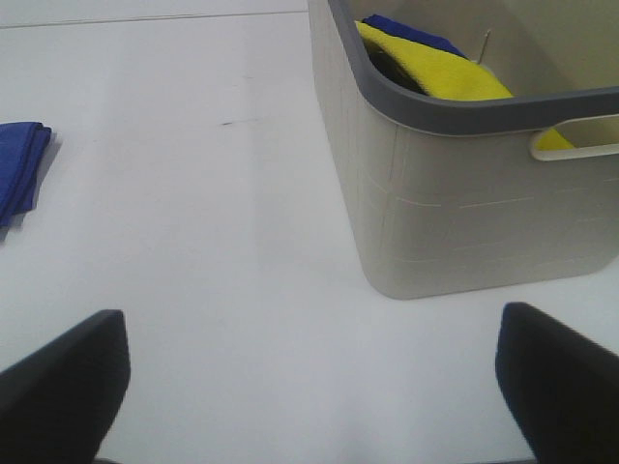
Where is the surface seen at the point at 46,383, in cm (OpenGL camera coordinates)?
(-4.6, -2.9, -8.6)

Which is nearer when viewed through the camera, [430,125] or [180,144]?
[430,125]

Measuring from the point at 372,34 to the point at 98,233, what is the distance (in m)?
0.301

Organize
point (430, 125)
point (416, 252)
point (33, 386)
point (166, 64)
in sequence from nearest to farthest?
point (33, 386) < point (430, 125) < point (416, 252) < point (166, 64)

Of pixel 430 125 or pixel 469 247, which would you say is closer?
pixel 430 125

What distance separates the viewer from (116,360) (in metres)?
0.112

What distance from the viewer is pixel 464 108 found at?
23.2cm

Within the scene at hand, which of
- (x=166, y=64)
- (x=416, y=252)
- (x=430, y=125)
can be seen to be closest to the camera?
(x=430, y=125)

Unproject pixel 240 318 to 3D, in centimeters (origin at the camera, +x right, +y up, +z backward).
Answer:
(-5.6, -8.4, -39.1)

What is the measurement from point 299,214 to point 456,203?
0.623 feet

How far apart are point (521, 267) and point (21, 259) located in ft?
1.379

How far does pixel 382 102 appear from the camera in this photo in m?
0.252

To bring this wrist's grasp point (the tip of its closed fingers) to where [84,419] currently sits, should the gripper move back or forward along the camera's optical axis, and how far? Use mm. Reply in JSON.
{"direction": "back", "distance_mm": 22}

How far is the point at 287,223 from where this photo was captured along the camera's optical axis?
0.451 m

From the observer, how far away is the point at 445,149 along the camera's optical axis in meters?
0.257

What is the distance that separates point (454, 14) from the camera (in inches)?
22.61

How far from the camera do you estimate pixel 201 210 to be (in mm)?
461

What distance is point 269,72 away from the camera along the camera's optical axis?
0.594 metres

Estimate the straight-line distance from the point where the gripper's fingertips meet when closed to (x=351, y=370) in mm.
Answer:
261

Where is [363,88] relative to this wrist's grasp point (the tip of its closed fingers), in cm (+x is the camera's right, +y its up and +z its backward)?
(2.9, 10.0, -14.3)

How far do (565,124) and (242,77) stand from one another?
40.6cm

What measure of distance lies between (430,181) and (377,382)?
0.165 meters

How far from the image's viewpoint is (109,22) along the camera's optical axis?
664mm

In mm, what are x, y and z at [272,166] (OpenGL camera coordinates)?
(-39, 50, -497)

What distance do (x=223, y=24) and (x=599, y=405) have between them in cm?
66.7

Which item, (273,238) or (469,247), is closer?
(469,247)

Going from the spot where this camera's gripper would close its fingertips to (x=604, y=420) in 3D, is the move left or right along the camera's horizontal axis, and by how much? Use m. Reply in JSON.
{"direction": "right", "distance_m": 0.050}
